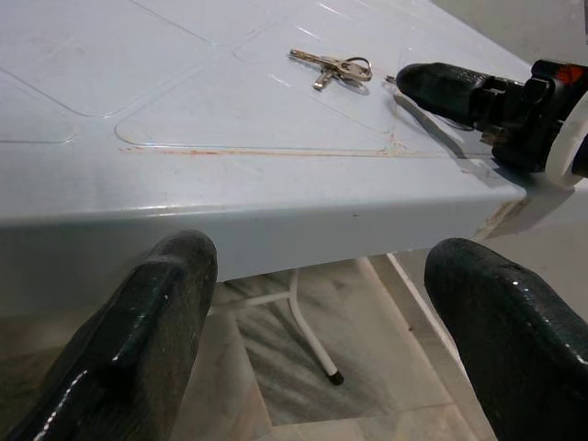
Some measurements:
- the spot at column 245, row 413 distance from lens: 79.9 centimeters
- the spot at column 141, row 44 distance from lens: 20.0 centimeters
- the spot at column 242, row 269 distance from lens: 15.3 centimeters
- the spot at column 299, row 106 distance from lens: 20.7 centimeters
- the spot at column 104, row 141 distance from lens: 13.5 centimeters
- the spot at column 46, row 243 distance from lens: 10.7 centimeters
- measured depth of the spot at column 220, row 197: 13.4 centimeters
